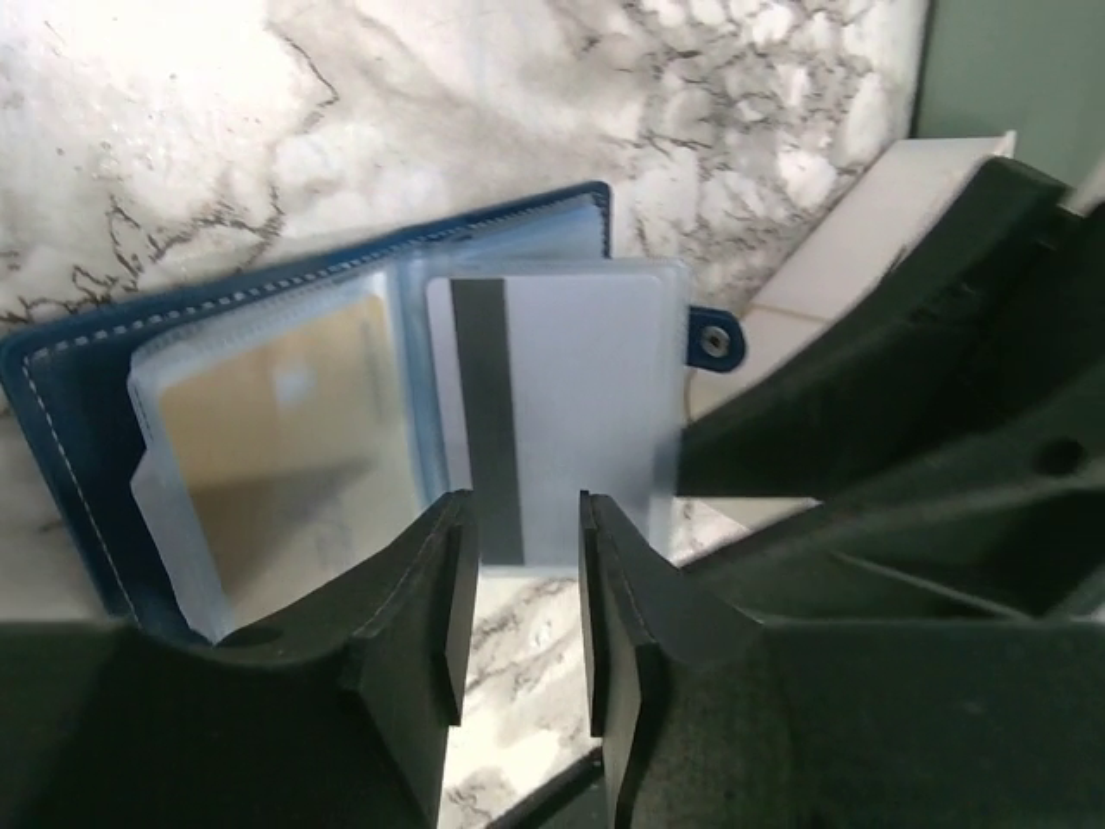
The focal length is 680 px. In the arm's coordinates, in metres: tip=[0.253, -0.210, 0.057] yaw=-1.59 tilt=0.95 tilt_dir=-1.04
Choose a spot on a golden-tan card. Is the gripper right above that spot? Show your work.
Golden-tan card: pixel (285, 406)
Going straight down, the gripper lands at: (416, 457)
Error right in the picture ≈ -0.035 m
Error up in the picture ≈ 0.026 m
Picture right, in the arm's axes = (cos(yaw), sin(yaw)) = (cos(-1.59), sin(-1.59)) = (-0.019, -1.000)
Picture up, in the arm's axes = (-sin(yaw), cos(yaw)) = (1.000, -0.019)
Move = error right × picture right + error up × picture up = -0.035 × (-0.019, -1.000) + 0.026 × (1.000, -0.019) = (0.027, 0.035) m
New position = tip + move = (0.253, -0.210) + (0.027, 0.035) = (0.280, -0.175) m
Length of the move = √(0.027² + 0.035²) = 0.044 m
Lined up (within 0.02 m)? 0.044 ≥ 0.02, so no
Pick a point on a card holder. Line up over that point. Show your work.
Card holder: pixel (69, 432)
Going straight down, the gripper lands at: (416, 457)
Error right in the picture ≈ -0.069 m
Error up in the picture ≈ 0.030 m
Picture right, in the arm's axes = (cos(yaw), sin(yaw)) = (cos(-1.59), sin(-1.59)) = (-0.019, -1.000)
Picture up, in the arm's axes = (-sin(yaw), cos(yaw)) = (1.000, -0.019)
Move = error right × picture right + error up × picture up = -0.069 × (-0.019, -1.000) + 0.030 × (1.000, -0.019) = (0.031, 0.068) m
New position = tip + move = (0.253, -0.210) + (0.031, 0.068) = (0.284, -0.142) m
Length of the move = √(0.031² + 0.068²) = 0.075 m
Lined up before the move (within 0.02 m)? 0.075 ≥ 0.02, so no
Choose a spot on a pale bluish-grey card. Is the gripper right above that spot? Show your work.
Pale bluish-grey card: pixel (579, 406)
Going straight down, the gripper lands at: (416, 457)
Error right in the picture ≈ 0.027 m
Error up in the picture ≈ 0.014 m
Picture right, in the arm's axes = (cos(yaw), sin(yaw)) = (cos(-1.59), sin(-1.59)) = (-0.019, -1.000)
Picture up, in the arm's axes = (-sin(yaw), cos(yaw)) = (1.000, -0.019)
Move = error right × picture right + error up × picture up = 0.027 × (-0.019, -1.000) + 0.014 × (1.000, -0.019) = (0.013, -0.027) m
New position = tip + move = (0.253, -0.210) + (0.013, -0.027) = (0.266, -0.237) m
Length of the move = √(0.013² + (-0.027)²) = 0.030 m
Lined up (within 0.02 m)? 0.030 ≥ 0.02, so no
